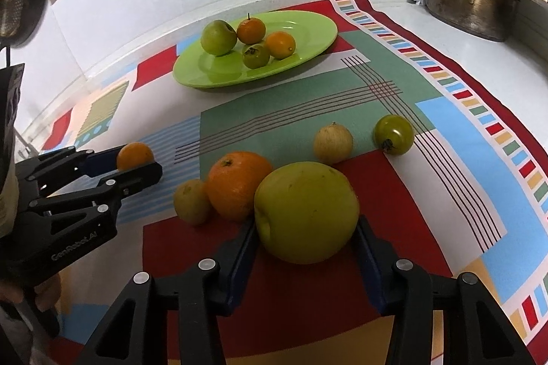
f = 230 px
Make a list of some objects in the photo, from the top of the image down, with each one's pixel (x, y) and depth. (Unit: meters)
- green oval plate: [313, 33]; 0.271 m
- green tomato: [256, 56]; 0.222 m
- green tomato: [393, 134]; 0.141 m

